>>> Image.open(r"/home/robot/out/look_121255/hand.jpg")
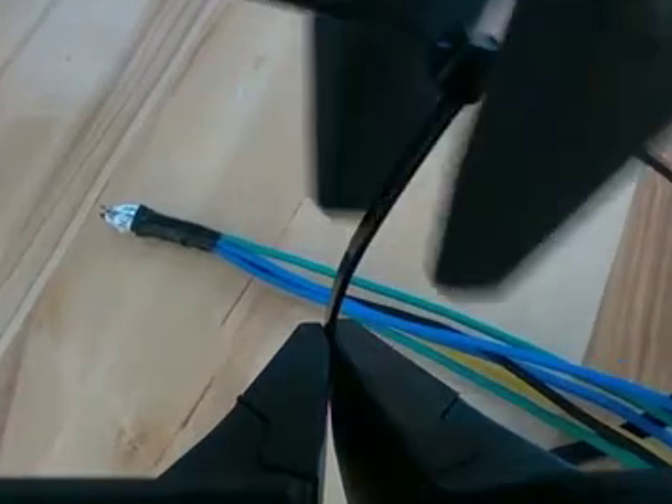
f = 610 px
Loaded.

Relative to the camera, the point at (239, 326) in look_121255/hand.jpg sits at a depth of 19.5 centimetres.
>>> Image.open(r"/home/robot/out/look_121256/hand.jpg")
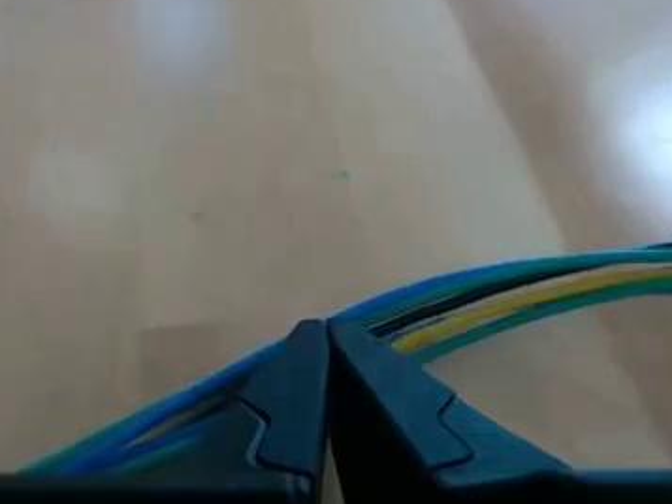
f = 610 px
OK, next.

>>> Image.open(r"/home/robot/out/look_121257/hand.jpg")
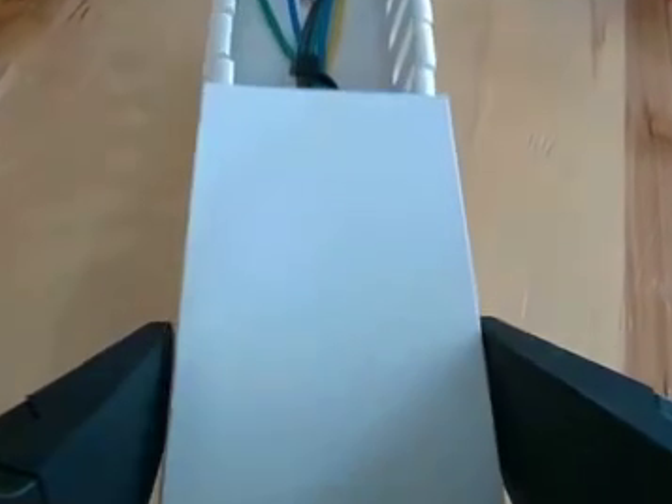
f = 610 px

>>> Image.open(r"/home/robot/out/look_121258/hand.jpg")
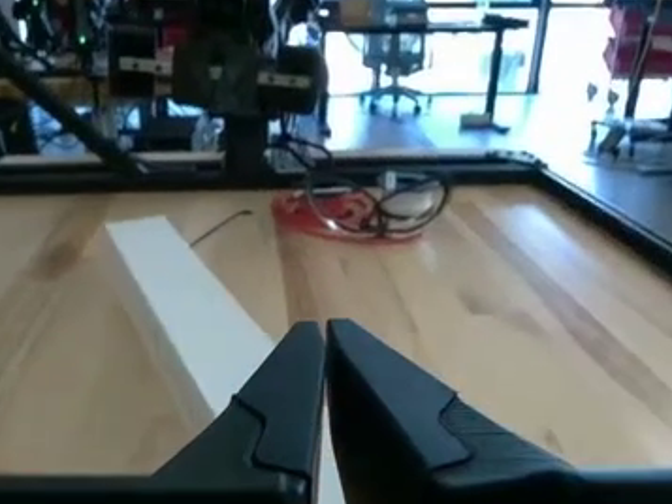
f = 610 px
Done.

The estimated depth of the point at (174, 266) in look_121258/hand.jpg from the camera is 45.7 centimetres.
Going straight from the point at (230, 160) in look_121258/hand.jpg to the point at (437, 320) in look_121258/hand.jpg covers 36.5 centimetres.
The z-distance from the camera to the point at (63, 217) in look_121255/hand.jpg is 25.7 centimetres.
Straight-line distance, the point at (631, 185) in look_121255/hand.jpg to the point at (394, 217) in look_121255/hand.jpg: 6.5 centimetres.
